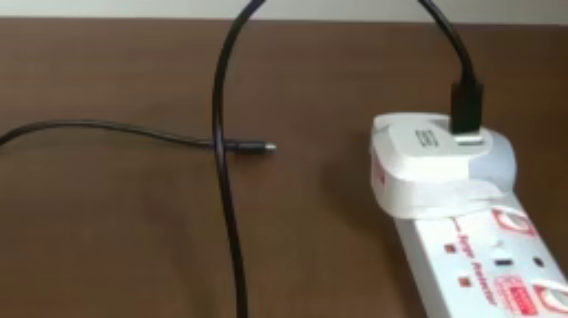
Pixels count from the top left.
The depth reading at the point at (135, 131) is 462 millimetres.
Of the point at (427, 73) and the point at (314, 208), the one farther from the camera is the point at (427, 73).
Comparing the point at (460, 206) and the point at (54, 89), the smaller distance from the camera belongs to the point at (460, 206).
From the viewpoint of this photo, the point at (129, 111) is 484 millimetres away.
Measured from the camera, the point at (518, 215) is 374 millimetres away.
